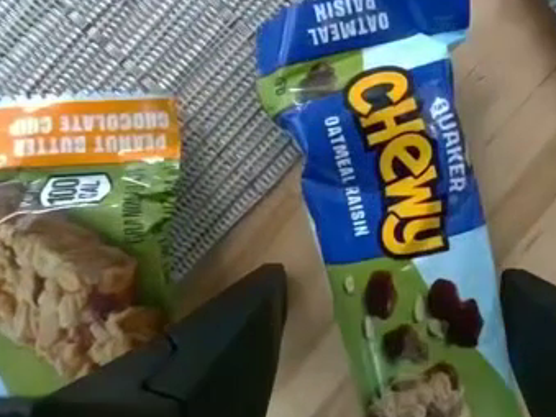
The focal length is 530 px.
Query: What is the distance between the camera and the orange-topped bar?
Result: approximately 8.1 cm
